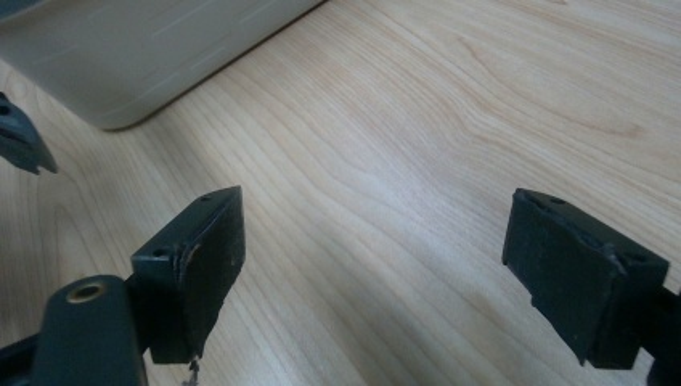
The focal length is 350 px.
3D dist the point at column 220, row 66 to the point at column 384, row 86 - 103 mm
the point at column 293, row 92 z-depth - 195 mm
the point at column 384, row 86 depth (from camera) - 186 mm
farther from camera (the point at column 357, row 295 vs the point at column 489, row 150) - the point at column 489, row 150
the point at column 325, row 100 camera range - 188 mm
